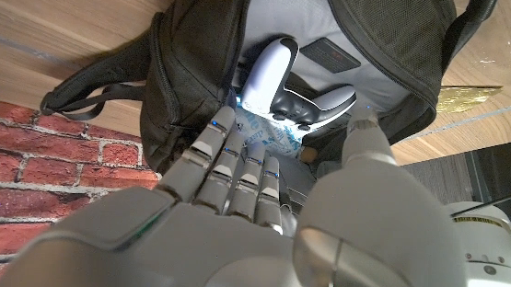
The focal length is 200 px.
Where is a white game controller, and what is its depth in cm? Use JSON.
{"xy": [269, 100], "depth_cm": 24.6}
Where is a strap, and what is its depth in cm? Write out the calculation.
Location: (463, 27)
Edge pixels: (454, 21), (473, 34)
Span in the image = √((473 - 454)² + (34 - 21)²) = 23 px
Physical span ≈ 2.0 cm
Depth = focal length · physical span / span in the image = 200 · 2.0 / 23 = 17.4 cm
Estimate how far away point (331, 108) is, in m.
0.296
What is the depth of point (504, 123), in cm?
45.6
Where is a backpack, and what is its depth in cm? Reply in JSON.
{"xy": [379, 42], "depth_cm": 18.0}
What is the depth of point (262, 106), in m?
0.254
